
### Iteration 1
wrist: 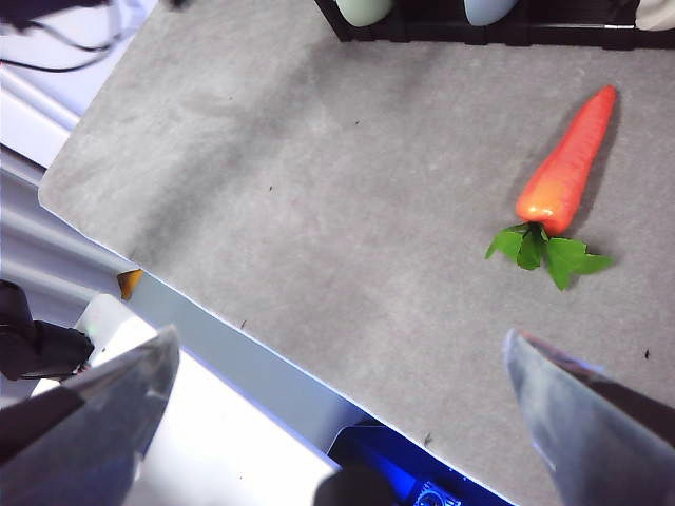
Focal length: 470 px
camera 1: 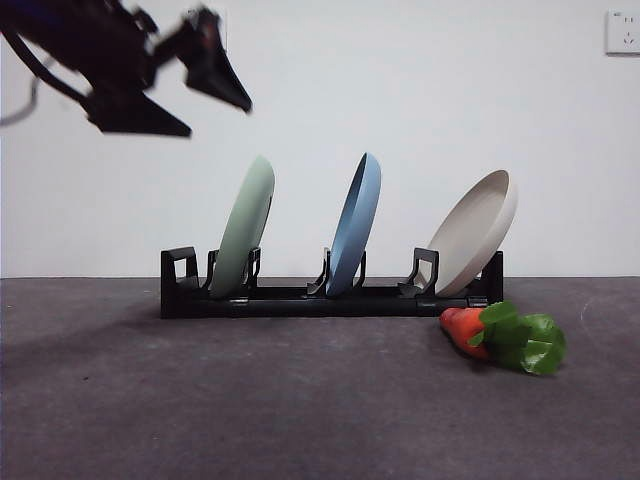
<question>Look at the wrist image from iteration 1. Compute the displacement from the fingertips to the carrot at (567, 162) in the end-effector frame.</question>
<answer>right by 17 centimeters, up by 0 centimeters, forward by 25 centimeters</answer>

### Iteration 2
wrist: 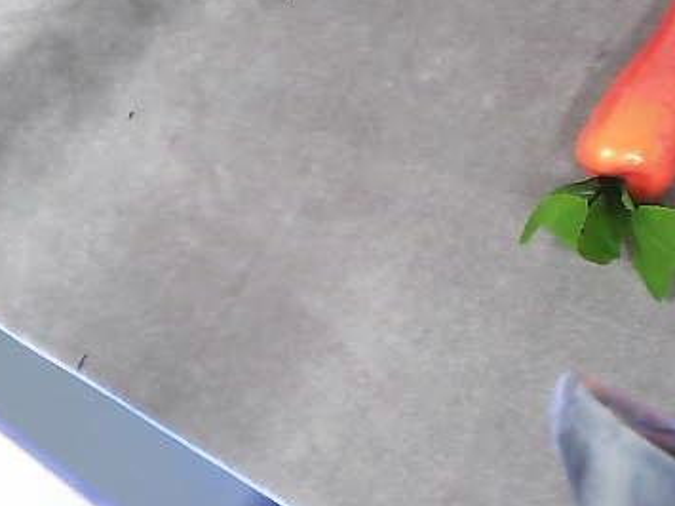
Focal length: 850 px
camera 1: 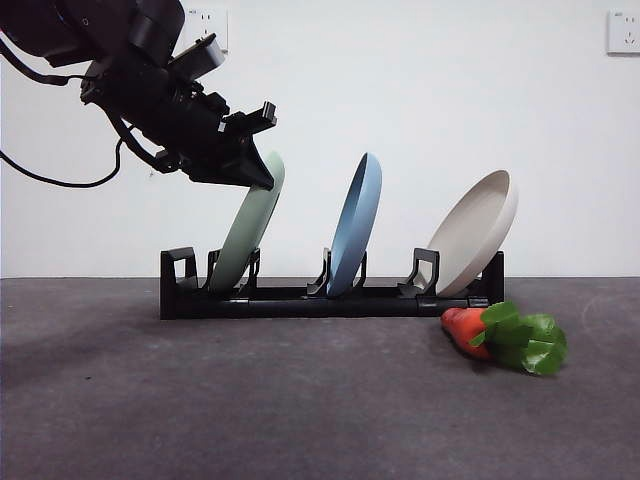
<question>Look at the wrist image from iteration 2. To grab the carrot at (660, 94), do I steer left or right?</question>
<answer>right</answer>
